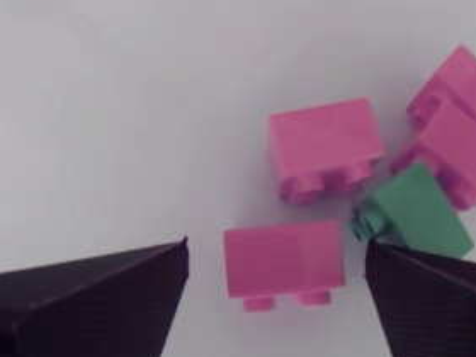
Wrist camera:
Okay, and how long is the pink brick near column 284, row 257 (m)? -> 0.032 meters
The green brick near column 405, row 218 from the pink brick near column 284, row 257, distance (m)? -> 0.036 meters
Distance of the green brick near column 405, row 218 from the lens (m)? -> 0.107 meters
